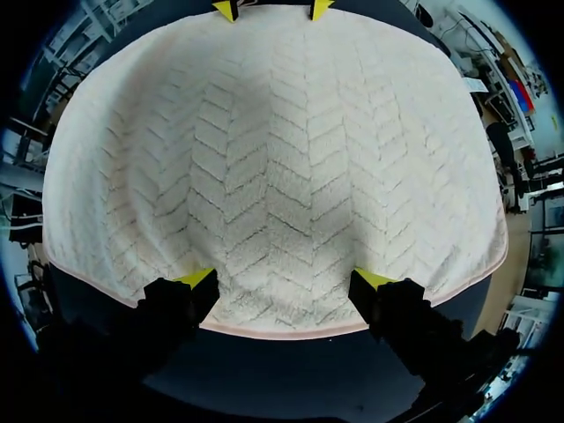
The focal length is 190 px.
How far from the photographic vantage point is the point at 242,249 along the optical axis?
4.03 inches

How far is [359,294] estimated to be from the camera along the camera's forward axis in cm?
8.6

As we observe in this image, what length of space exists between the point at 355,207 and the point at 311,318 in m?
0.07

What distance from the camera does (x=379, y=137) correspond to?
111mm

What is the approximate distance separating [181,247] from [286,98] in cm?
11.9

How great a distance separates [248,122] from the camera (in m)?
0.11

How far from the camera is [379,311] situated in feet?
0.22

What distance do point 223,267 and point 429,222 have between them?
0.477ft

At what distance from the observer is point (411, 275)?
10.4 centimetres

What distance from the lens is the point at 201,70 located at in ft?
0.37

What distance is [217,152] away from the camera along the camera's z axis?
107 mm

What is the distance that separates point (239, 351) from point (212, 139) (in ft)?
0.49

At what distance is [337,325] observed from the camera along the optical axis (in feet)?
0.33

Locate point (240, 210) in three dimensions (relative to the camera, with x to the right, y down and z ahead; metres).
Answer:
(-0.027, 0.000, 0.104)

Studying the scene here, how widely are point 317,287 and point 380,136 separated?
10.9 centimetres

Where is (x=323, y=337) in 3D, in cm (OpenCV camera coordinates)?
(2.6, 8.9, 10.5)

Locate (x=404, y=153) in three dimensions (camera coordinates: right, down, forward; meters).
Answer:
(0.086, -0.041, 0.111)
